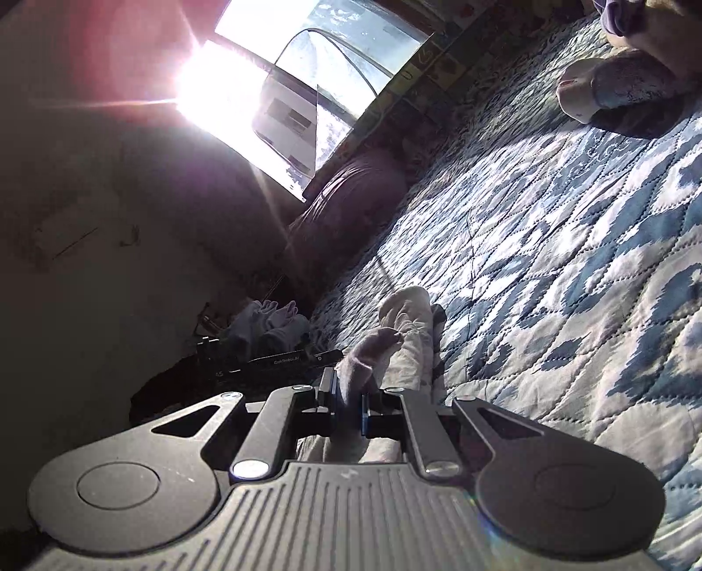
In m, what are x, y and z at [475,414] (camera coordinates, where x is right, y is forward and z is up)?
(0.033, 0.076, -0.030)

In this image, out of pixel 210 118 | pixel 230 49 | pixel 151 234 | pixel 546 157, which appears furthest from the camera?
pixel 151 234

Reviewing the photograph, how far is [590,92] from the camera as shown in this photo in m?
0.212

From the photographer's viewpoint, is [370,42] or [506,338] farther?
[370,42]

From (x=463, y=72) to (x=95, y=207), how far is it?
8.745 ft

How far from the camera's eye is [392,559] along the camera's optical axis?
1.38 inches

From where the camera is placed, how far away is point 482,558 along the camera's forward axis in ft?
0.109

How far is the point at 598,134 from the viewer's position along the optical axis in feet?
0.821

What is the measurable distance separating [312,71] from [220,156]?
852 mm

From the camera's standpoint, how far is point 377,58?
136.5 centimetres

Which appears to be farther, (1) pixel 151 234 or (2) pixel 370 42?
(1) pixel 151 234

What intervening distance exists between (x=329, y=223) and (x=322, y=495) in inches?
52.72

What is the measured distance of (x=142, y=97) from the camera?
1.732m

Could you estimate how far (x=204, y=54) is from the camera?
155.2cm

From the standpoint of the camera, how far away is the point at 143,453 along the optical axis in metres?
0.053

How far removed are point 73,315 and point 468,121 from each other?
2.448m

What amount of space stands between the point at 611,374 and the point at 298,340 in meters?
0.630

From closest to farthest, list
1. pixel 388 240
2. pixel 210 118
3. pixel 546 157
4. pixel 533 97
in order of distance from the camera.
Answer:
pixel 546 157 → pixel 533 97 → pixel 388 240 → pixel 210 118

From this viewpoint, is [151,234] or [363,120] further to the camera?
[151,234]

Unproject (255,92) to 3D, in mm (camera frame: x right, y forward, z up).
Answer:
(-559, 1673, 1255)

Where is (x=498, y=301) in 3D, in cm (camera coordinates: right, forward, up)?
(13.3, 26.4, -0.4)

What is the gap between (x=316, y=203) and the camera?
147.7 cm

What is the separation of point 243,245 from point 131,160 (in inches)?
48.62
